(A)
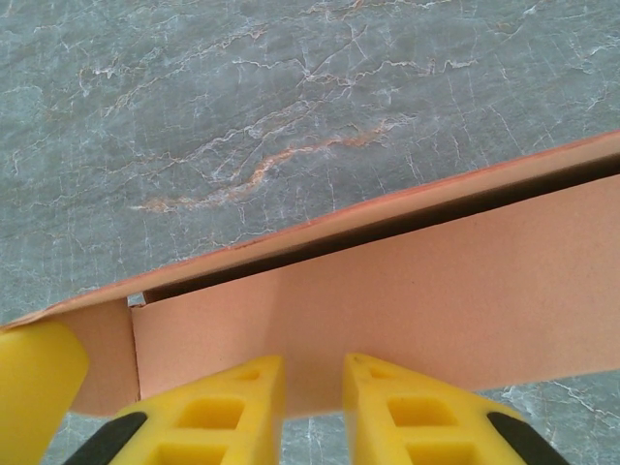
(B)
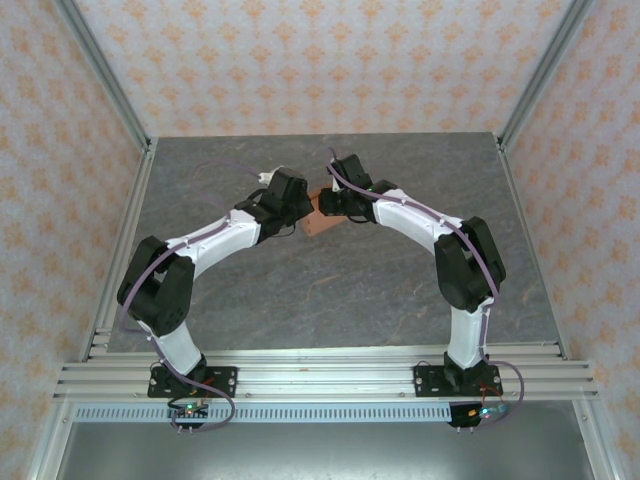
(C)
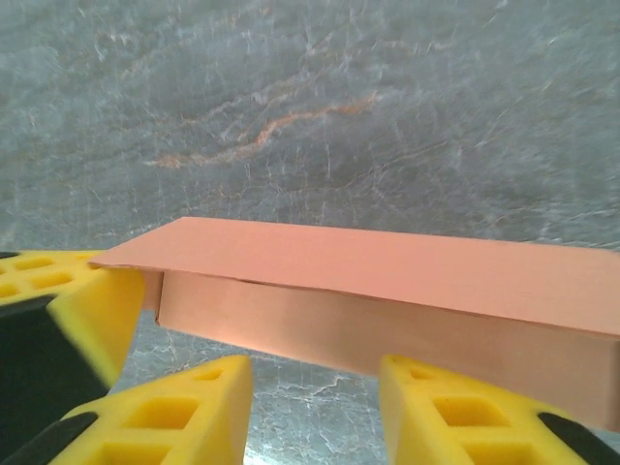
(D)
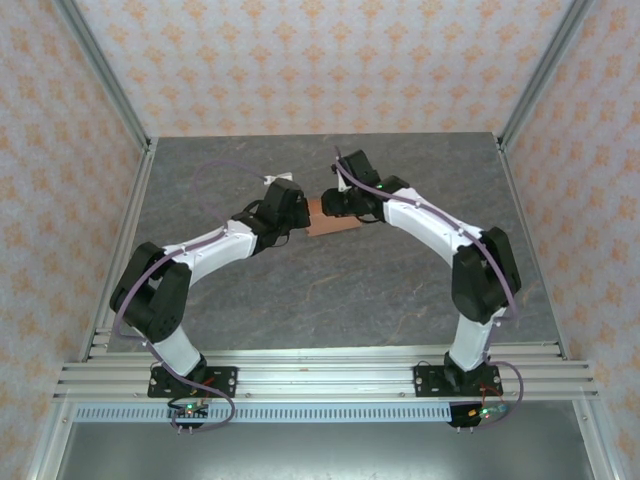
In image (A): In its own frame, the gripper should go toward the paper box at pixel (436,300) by 2.7 centimeters to the right and 2.1 centimeters up.
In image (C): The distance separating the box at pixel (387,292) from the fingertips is 2.7 centimeters.
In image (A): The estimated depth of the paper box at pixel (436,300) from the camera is 8.5 centimeters.
